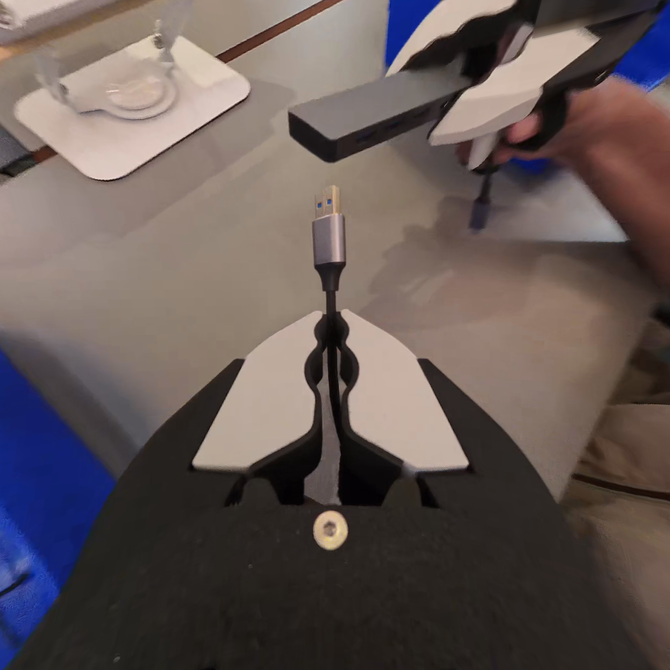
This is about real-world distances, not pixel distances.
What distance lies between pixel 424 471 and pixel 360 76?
0.497 meters

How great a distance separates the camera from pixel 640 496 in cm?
23.0

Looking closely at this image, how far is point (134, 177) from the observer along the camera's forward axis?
30.1 centimetres

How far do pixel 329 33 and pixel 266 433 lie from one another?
1.885 feet

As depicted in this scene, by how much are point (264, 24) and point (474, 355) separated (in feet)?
1.771

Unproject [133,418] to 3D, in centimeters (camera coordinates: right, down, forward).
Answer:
(-16.0, 6.7, 22.4)

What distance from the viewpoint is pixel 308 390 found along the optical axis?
0.083 metres

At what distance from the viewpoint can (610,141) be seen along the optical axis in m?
0.235

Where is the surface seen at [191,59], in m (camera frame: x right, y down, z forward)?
(-0.185, -0.356, 0.363)

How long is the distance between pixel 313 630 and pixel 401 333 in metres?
0.237

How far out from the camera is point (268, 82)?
36.5 cm

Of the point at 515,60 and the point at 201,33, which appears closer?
the point at 515,60

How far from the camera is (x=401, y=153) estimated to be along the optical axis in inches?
13.35

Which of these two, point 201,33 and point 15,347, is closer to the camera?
point 15,347

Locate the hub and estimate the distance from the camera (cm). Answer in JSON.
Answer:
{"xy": [366, 121], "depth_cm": 12.4}

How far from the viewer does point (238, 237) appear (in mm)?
285

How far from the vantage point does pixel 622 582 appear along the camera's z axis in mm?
203

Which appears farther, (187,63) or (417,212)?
(187,63)
